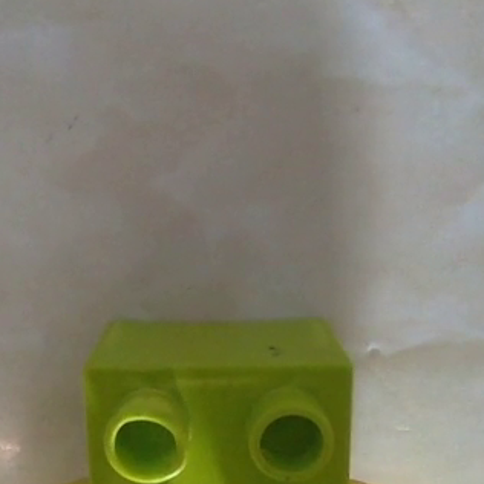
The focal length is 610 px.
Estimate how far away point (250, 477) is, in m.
0.07
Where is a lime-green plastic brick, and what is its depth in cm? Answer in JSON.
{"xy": [219, 421], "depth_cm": 7.2}
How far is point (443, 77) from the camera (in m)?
0.08
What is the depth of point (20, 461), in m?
0.09
